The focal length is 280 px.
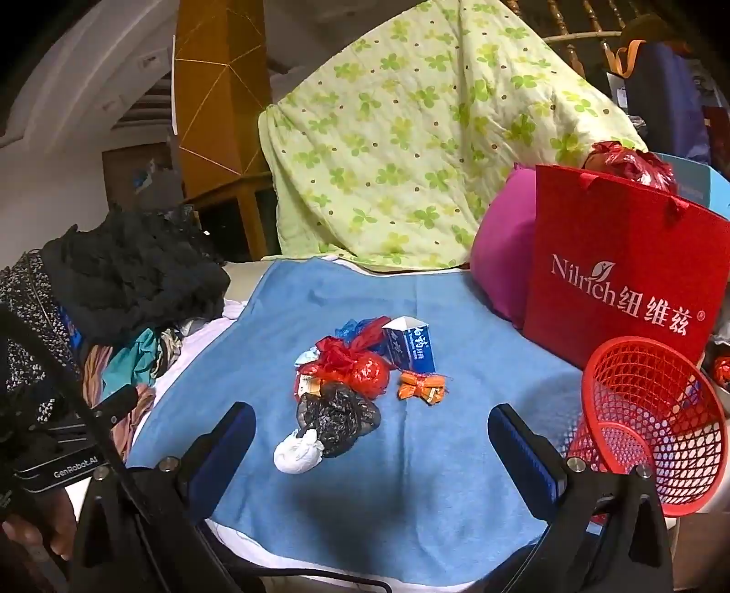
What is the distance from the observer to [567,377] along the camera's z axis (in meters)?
0.367

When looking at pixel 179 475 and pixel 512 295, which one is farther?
pixel 512 295

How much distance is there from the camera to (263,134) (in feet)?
3.296

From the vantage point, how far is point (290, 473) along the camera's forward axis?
1.003ft

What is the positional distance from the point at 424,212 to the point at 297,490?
988 mm

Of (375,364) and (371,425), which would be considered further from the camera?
(375,364)

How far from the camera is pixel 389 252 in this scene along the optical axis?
3.245 feet

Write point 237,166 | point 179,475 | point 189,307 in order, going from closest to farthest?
1. point 179,475
2. point 189,307
3. point 237,166

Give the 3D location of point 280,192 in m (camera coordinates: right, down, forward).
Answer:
(-0.400, -0.580, 1.124)

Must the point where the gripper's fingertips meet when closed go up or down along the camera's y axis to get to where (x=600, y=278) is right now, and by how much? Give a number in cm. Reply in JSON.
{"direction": "up", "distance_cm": 9.6}

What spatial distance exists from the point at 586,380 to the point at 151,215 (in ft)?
4.469

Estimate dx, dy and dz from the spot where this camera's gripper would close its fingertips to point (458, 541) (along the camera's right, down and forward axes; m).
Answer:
(0.088, 0.185, 0.079)

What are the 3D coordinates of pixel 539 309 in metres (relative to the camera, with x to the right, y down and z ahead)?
(0.301, -0.021, 0.433)

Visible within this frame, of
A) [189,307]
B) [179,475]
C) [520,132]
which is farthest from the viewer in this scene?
[189,307]

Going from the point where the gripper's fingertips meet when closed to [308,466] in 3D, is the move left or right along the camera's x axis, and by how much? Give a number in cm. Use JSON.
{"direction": "left", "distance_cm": 7.6}

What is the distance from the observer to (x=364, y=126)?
37.34 inches

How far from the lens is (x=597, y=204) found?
244mm

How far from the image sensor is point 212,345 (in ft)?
2.084

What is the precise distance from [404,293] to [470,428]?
45.3 cm

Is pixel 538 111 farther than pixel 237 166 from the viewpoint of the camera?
No

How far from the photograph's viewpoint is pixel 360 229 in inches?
39.77

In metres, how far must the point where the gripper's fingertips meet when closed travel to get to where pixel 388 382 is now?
0.315

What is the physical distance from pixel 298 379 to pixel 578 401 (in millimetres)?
427

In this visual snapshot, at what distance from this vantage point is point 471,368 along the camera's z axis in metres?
0.436

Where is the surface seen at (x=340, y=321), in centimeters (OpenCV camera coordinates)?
(-6.8, 0.1, 64.8)

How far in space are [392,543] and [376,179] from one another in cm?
113.3

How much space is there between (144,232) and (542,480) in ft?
3.176
